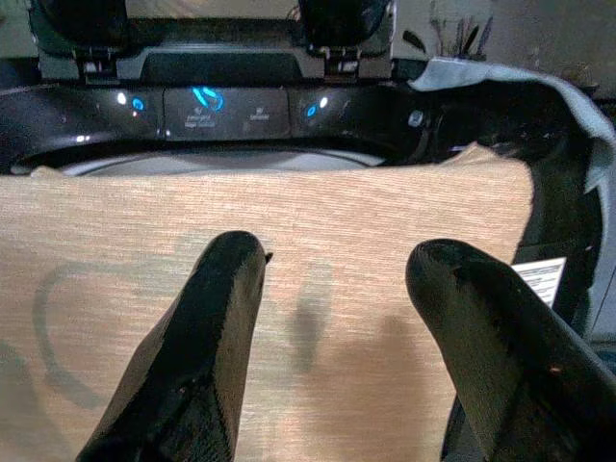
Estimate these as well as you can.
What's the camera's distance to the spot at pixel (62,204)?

18.8 cm.

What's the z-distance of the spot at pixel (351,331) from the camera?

22.8 cm.

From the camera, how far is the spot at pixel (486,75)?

32.5 cm.

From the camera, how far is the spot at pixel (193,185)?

19.2 cm.

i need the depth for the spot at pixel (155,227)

19.5 cm.

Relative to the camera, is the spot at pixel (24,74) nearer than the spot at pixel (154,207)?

Nope.

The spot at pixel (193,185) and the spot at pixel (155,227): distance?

2.9 cm.

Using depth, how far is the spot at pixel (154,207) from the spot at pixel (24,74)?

47.1 cm.

